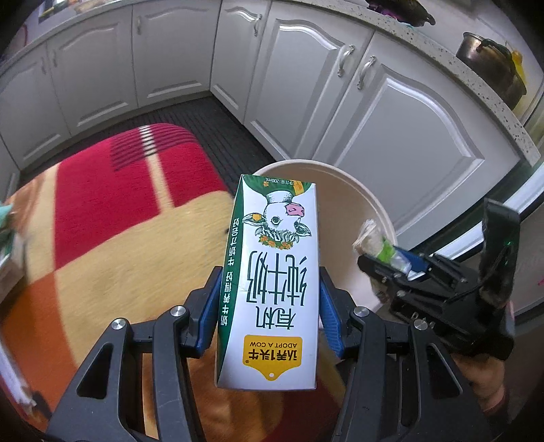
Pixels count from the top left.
Looking at this photo, what's the depth of the patterned blanket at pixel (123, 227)? Use mm. A rough figure will do. Answer in JSON.
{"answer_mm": 150}
What's the length of the vector from the milk carton at pixel (269, 303) to the patterned blanket at pixel (123, 227)? Use mm. A rough figure will do. Answer in JSON.
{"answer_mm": 142}
How wide is the milk carton, for grasping purposes? Use mm. A rough figure will do. Answer in JSON.
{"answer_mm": 47}
How far away from the viewer does the milk carton sit? Use mm. A rough figure will do. Answer in JSON.
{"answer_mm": 93}
